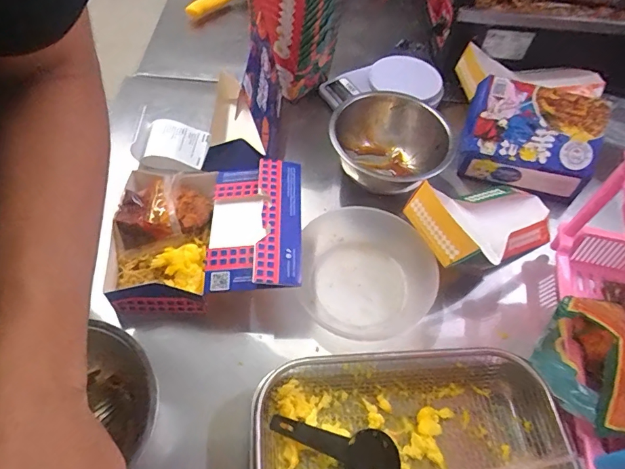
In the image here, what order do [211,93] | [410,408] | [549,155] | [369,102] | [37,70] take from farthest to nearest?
[211,93] → [369,102] → [549,155] → [410,408] → [37,70]

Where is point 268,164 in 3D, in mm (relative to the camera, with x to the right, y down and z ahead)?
(-54, -87, 539)

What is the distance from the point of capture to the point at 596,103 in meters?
0.60

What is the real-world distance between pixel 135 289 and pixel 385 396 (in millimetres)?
300

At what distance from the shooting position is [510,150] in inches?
24.03

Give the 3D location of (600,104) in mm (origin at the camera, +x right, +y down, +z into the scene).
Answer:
(397, -180, 599)

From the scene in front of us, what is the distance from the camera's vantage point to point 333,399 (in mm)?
462

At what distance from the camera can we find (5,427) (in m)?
0.24

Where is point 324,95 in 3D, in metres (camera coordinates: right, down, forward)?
(0.020, -0.237, 0.737)

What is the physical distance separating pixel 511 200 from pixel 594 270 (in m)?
0.14

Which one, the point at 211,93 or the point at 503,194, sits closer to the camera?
the point at 503,194

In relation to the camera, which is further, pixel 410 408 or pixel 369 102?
pixel 369 102

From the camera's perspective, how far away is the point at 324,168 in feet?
2.15

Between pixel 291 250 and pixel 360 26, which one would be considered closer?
pixel 291 250

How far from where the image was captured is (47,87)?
0.29 metres

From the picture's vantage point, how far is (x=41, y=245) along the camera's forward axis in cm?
27.5

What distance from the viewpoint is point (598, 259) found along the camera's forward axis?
594 millimetres

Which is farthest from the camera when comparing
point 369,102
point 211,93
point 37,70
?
point 211,93

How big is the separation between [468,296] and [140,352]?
17.66 inches

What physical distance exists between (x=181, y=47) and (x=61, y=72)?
702 mm

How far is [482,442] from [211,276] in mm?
338

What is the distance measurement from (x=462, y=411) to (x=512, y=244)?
0.23 m

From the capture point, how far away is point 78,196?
0.29m
